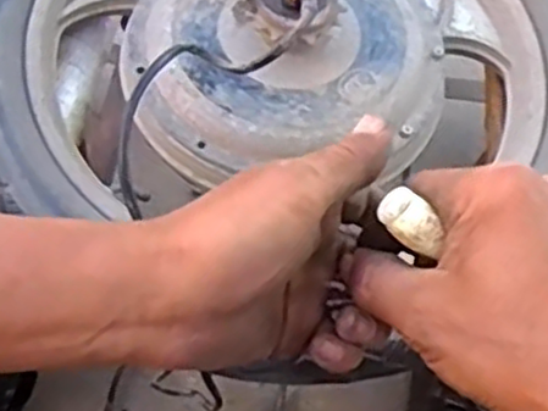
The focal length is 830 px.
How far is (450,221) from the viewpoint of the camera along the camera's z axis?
315 mm

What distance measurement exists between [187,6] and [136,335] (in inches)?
12.18

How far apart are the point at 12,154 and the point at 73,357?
223 millimetres

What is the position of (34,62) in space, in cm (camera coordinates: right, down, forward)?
(-15.7, -9.4, 53.2)

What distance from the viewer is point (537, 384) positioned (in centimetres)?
28.7

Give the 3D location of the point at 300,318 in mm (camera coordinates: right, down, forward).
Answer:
(11, 49, 359)

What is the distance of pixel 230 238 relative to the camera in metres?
0.30

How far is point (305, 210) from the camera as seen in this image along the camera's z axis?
1.007ft

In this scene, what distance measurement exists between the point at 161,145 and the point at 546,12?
29.0cm

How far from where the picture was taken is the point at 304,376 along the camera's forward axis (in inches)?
19.35

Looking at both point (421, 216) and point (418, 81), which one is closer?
point (421, 216)

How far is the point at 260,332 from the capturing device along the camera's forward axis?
0.34 meters

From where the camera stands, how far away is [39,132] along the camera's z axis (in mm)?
502

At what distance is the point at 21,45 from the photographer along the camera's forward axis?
20.91 inches

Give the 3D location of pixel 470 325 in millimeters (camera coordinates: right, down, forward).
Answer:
(68, 42, 298)

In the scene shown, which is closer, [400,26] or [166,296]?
[166,296]

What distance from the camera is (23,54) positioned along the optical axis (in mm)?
528

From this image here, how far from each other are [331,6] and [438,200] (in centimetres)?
24.6

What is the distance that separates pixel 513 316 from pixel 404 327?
3.9 cm

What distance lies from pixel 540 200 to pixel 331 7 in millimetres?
263
